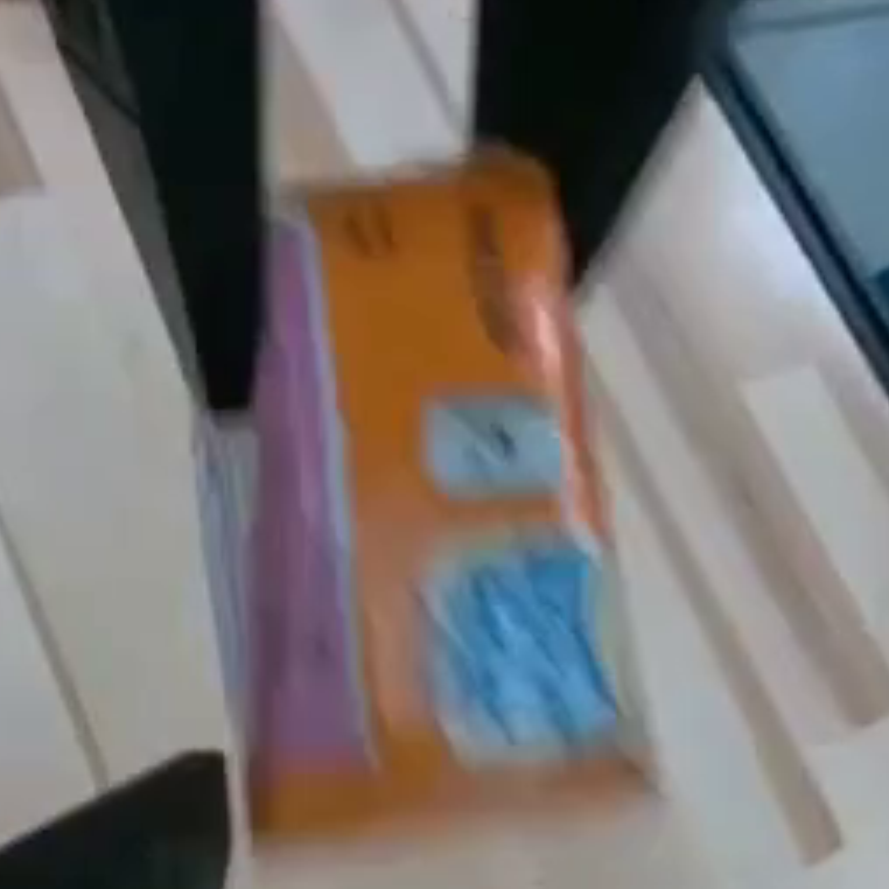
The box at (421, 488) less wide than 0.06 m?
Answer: yes
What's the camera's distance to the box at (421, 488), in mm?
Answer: 109 mm
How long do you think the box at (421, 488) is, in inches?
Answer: 2.5 in
